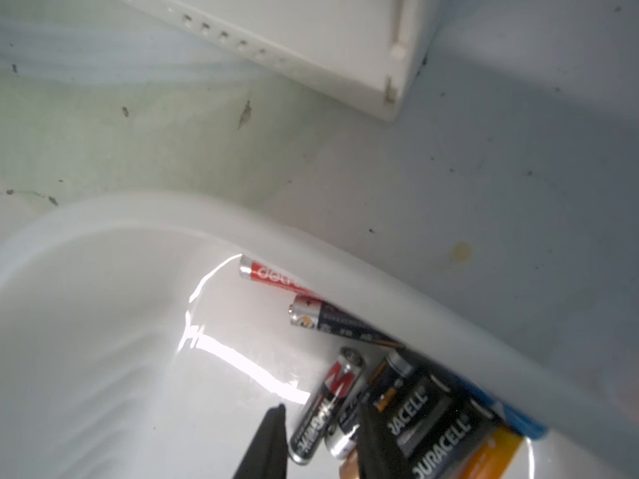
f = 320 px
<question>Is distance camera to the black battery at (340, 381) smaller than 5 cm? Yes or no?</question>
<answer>No.</answer>
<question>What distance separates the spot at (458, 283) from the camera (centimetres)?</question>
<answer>In camera coordinates, the spot at (458, 283) has a depth of 10.6 cm.</answer>
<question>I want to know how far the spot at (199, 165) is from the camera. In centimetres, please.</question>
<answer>From the viewpoint of this photo, the spot at (199, 165) is 11.8 cm away.</answer>
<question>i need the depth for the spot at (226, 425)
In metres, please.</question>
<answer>Measured from the camera, the spot at (226, 425) is 0.126 m away.</answer>
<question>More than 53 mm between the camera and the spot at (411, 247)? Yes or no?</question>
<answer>Yes.</answer>
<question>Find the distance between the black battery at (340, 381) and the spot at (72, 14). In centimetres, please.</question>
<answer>The segment joining the black battery at (340, 381) and the spot at (72, 14) has a length of 16.1 cm.</answer>
